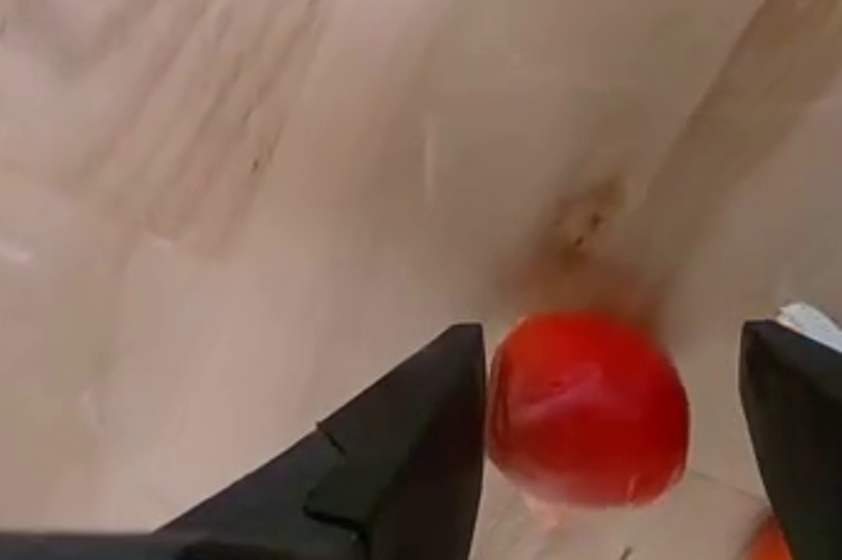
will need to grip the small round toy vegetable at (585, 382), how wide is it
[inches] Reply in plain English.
About 1.0 inches.
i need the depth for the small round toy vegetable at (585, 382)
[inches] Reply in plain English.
Around 4.0 inches.
